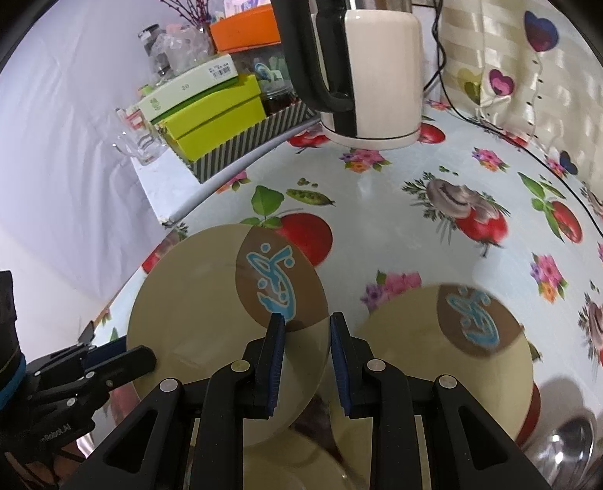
| the surface at 193,122/the surface at 476,321 farther from lens | surface at 193,122 |
| sensor-to-surface at 379,311 distance (cm) | 14.6 |
| proximity winner the surface at 353,450 vs the surface at 180,322 | surface at 353,450 |
| the surface at 349,81 to the surface at 166,266 depth separation (cm) | 5.1 |
